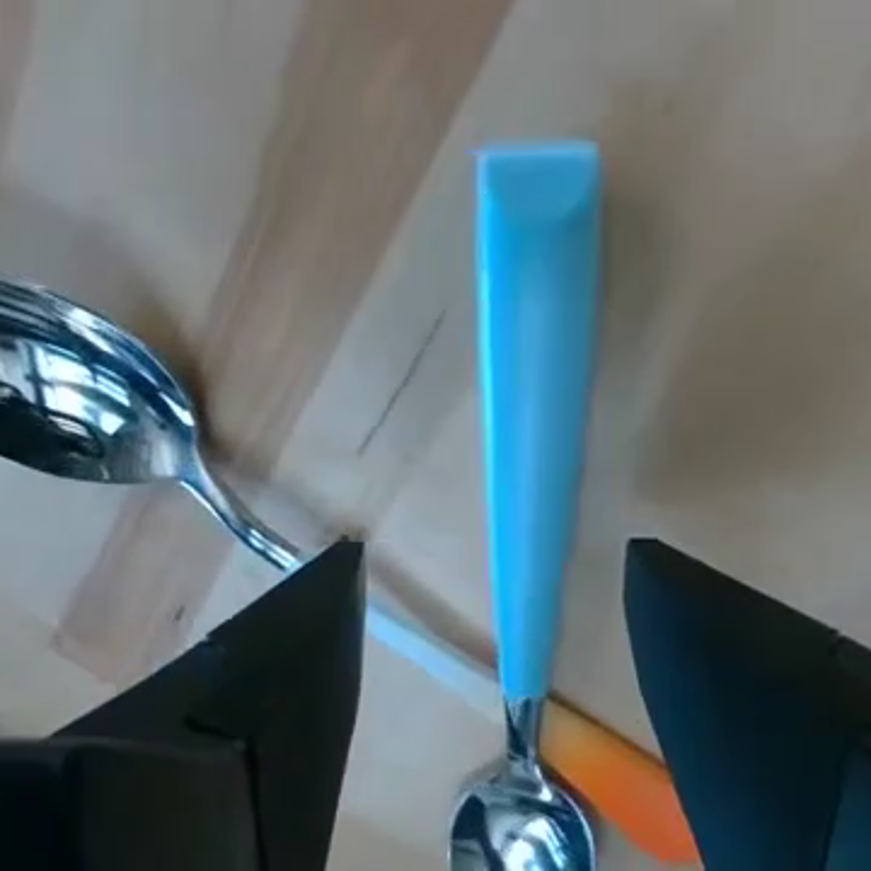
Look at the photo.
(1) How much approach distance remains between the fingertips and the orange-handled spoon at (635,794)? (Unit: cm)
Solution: 1.3
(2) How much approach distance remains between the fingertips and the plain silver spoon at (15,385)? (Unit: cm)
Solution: 1.4
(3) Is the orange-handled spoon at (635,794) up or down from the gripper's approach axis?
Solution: down
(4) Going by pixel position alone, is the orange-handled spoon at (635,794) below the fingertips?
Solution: yep
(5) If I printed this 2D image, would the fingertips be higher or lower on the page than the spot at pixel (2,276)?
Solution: lower
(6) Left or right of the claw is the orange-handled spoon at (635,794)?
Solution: right
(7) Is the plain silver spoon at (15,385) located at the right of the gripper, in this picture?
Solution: nope
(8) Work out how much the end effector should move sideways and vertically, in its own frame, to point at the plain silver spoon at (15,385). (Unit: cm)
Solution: 7.1 to the left / 2.4 up
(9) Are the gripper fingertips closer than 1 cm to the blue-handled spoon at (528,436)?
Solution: nope
